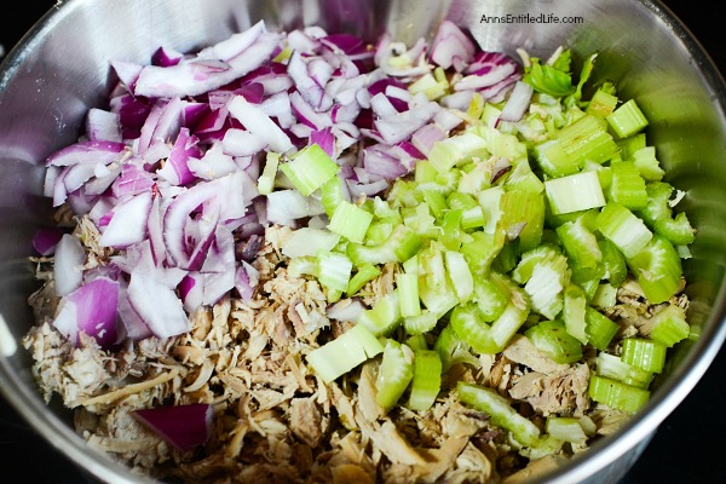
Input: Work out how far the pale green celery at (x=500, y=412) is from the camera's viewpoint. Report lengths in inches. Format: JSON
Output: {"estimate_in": 12.3}
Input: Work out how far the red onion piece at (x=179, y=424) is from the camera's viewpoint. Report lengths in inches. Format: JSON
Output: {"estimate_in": 12.2}
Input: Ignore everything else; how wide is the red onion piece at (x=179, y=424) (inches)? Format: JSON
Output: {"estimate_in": 0.5}
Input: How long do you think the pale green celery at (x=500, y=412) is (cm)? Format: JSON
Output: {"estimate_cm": 2.8}
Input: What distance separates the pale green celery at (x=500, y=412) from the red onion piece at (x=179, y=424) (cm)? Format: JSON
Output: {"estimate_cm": 8.8}
